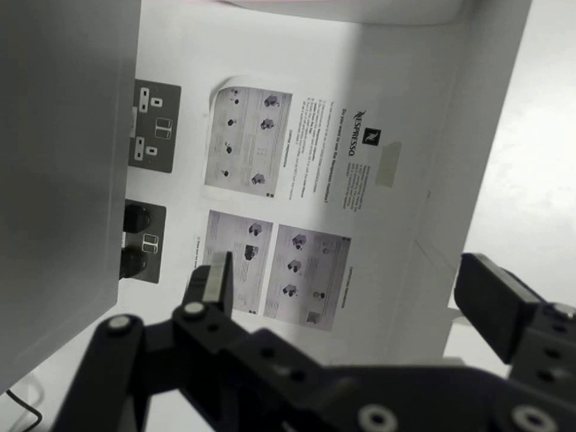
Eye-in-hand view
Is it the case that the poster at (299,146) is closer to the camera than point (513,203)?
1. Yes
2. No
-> 2.
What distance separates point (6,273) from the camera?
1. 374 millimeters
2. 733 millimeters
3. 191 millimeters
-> 1.
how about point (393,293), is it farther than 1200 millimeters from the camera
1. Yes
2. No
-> 2.
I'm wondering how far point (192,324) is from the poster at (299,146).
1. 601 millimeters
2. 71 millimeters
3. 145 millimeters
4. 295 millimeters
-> 1.
